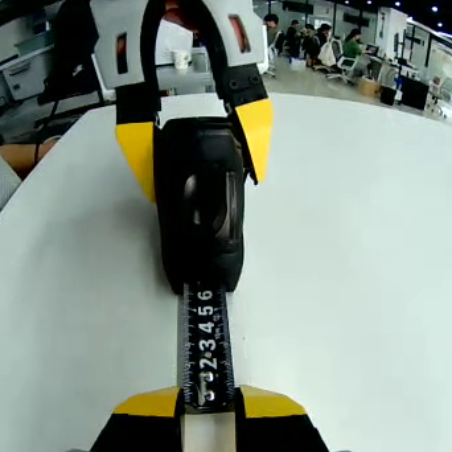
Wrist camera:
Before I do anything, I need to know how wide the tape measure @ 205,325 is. about 2.3 centimetres
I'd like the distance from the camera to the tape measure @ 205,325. about 13.4 centimetres
